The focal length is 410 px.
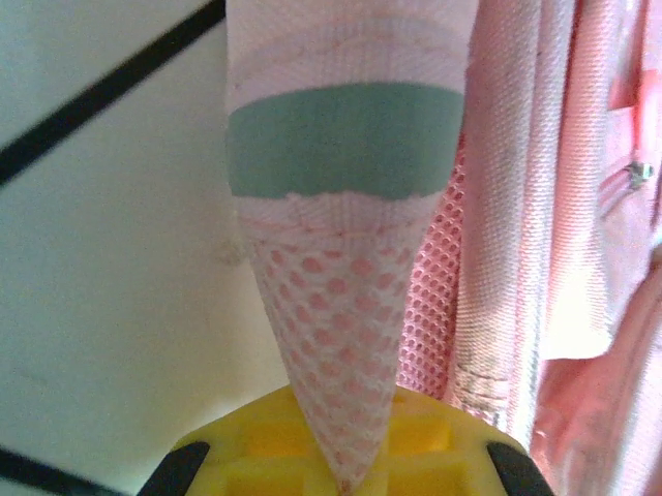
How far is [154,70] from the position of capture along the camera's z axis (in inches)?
2.72

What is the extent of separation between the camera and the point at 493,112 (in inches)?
3.50

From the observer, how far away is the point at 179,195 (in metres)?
0.077

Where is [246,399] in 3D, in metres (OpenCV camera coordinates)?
(-0.020, 0.036, 0.100)

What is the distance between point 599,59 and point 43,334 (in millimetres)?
139

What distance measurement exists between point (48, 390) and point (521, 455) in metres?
0.076

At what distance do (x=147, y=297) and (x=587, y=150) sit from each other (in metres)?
0.115

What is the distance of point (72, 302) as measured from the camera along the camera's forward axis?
6.7cm

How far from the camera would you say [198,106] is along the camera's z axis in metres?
0.076

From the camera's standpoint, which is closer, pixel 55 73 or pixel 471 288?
pixel 55 73

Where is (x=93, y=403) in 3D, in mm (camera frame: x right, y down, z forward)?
(-42, 27, 72)

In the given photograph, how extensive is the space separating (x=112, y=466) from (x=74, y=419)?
0.014 m

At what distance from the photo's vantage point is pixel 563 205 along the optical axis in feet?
0.373

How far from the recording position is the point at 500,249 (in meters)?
0.095

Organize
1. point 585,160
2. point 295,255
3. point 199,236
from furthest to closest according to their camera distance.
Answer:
1. point 585,160
2. point 199,236
3. point 295,255

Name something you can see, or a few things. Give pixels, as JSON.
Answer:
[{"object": "pink mesh strap", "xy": [347, 258]}]

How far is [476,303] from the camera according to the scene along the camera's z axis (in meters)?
0.099

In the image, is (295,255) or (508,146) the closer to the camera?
(295,255)
